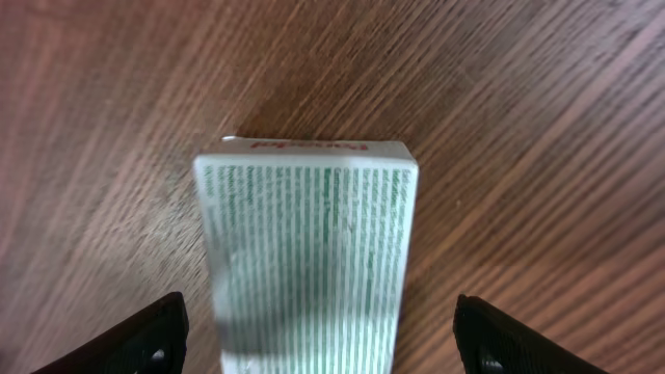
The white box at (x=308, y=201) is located 0.036 metres from the end effector's fingertips.
